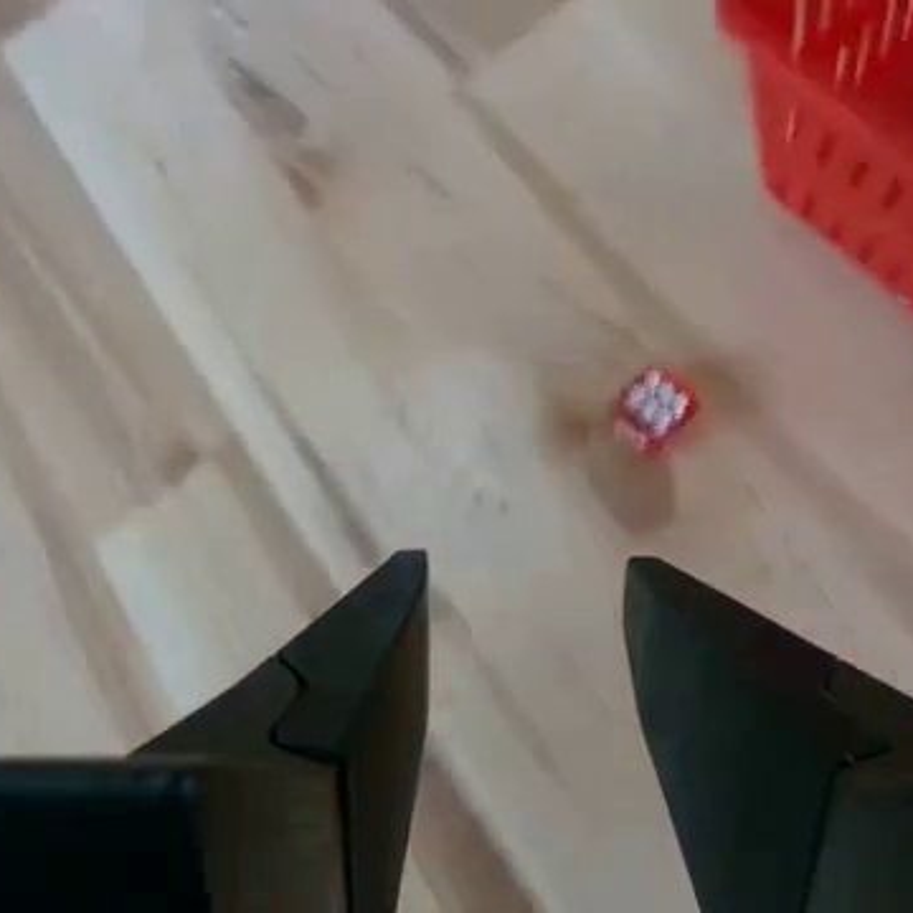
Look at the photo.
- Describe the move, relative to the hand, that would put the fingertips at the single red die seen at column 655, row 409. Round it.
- Right by 3 cm, up by 1 cm, forward by 6 cm.
